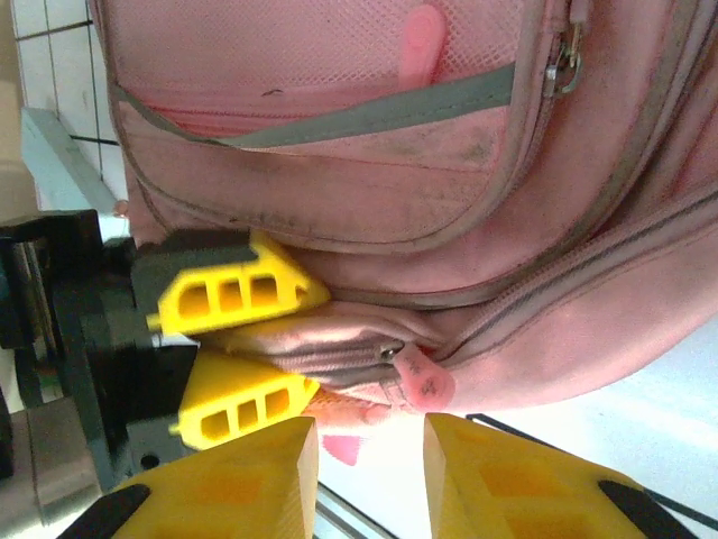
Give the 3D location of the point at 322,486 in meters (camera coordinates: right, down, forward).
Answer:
(-0.024, 0.140, 0.290)

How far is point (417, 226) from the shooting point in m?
0.14

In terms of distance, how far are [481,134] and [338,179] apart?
5.2cm

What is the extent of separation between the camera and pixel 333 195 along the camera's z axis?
15.6cm

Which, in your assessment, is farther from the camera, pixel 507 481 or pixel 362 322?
pixel 362 322

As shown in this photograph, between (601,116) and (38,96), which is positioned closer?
(601,116)

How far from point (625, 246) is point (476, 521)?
89 millimetres

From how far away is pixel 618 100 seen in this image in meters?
0.11

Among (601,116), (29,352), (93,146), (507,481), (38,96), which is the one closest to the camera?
(507,481)

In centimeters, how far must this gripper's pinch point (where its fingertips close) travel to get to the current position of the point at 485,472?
3.0

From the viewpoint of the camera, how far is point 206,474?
7.0 cm

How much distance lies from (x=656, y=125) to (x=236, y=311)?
0.432 ft

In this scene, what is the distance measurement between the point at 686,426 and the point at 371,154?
144mm

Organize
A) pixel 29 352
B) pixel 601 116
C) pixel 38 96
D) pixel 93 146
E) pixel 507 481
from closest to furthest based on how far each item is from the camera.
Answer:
pixel 507 481 → pixel 601 116 → pixel 29 352 → pixel 93 146 → pixel 38 96

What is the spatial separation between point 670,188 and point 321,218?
105 mm

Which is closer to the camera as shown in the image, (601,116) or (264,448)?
(264,448)

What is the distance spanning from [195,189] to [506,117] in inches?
5.09

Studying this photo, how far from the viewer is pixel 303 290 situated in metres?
0.16

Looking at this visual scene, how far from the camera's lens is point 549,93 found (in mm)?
113

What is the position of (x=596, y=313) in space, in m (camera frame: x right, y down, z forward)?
(0.065, 0.011, 0.121)

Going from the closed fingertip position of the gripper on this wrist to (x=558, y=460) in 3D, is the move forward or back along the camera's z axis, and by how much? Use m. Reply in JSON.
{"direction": "back", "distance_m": 0.024}

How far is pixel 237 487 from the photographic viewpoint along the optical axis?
0.234ft

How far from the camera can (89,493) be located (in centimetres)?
14.6

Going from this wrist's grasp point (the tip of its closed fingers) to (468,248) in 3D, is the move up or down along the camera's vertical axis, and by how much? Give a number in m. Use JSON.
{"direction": "up", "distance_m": 0.042}

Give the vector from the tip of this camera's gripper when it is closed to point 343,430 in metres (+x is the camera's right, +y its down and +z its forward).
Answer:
(-0.008, 0.026, 0.079)

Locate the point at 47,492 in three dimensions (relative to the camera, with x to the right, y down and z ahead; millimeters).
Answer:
(-101, 71, 143)

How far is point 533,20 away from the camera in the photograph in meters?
0.11
